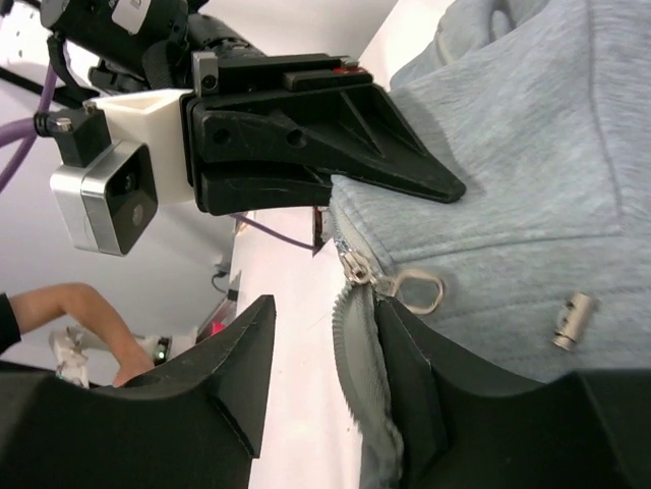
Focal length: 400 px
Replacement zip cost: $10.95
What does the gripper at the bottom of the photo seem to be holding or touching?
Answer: Its black fingers are at the zipped edge of the grey fabric, with the right finger right by the zip.
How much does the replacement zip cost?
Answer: $10.95
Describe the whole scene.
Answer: A grey fabric item with a metal zip is spread over a pale surface, with black gripper fingers reaching in from the bottom. A second black gripper with a small camera mounted beside it pinches the fabric from above. A person's arm is visible in the background on the left.
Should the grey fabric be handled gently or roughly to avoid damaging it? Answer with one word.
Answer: Gently
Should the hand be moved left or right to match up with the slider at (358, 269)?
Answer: My answer: right.
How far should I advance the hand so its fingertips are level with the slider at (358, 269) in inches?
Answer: 0.5 inches ahead.
